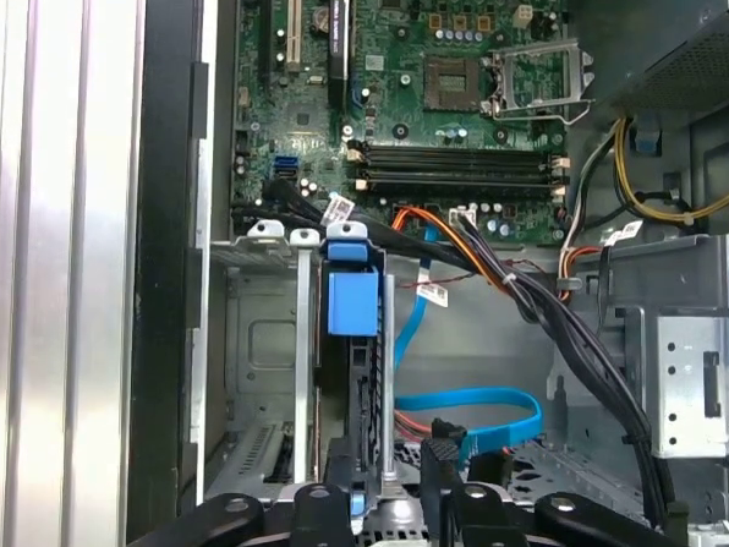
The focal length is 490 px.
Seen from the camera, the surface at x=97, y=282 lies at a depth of 0.35 m.
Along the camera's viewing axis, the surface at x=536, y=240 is 0.36 m out.
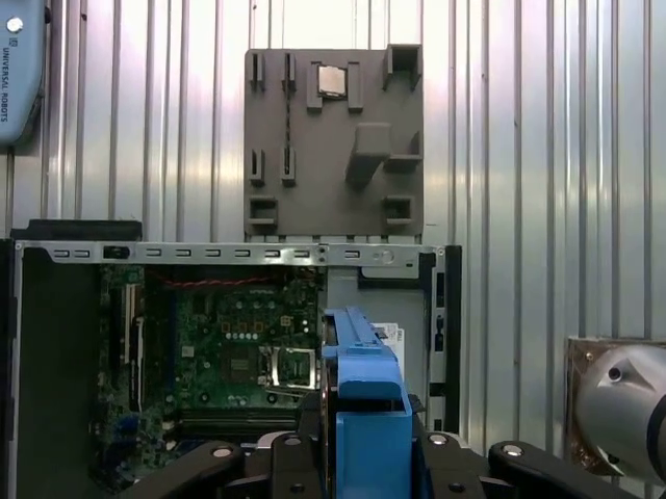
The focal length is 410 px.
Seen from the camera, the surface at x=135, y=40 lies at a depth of 0.48 m.
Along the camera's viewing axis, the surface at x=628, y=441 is 0.41 m out.
